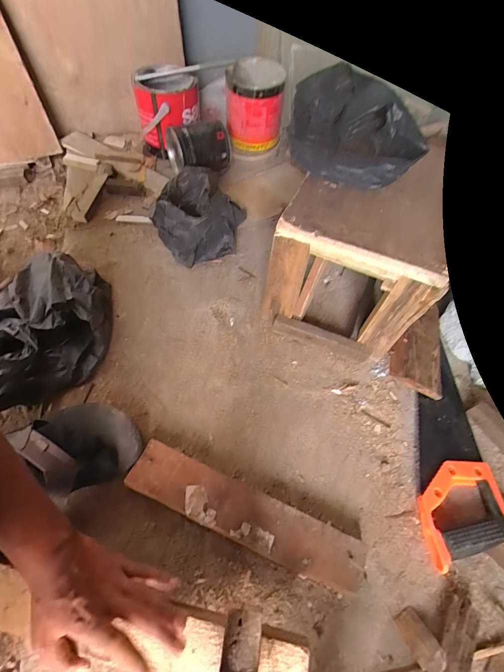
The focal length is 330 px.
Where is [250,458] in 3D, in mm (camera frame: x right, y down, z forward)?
(-3, 179, 484)

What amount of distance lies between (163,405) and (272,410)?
6.68 inches

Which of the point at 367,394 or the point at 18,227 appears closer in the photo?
the point at 367,394

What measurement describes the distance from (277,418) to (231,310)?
0.733ft

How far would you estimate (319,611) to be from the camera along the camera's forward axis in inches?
15.50

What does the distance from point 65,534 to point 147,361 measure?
0.264 meters

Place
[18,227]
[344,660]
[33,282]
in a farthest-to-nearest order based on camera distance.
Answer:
1. [18,227]
2. [33,282]
3. [344,660]

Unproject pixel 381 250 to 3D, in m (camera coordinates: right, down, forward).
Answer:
(0.165, -0.109, 0.421)

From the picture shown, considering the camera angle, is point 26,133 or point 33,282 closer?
point 33,282

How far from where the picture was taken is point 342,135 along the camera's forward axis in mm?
535

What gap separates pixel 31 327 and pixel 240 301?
1.176ft

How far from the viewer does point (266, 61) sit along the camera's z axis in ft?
3.003

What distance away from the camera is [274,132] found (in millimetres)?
920

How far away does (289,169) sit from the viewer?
0.872 m

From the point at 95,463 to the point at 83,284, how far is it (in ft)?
0.947

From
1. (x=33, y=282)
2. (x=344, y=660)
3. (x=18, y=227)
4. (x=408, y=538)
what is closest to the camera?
(x=344, y=660)

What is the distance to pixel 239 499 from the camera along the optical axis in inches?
16.90

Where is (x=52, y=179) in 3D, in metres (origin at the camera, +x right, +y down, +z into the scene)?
(-0.519, -0.406, 0.858)

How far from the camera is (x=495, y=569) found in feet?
1.402

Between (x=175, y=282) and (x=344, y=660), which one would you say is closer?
(x=344, y=660)

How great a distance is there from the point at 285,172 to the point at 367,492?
0.774m

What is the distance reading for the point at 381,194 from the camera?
0.483 metres

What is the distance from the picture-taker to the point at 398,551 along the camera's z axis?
43.1cm
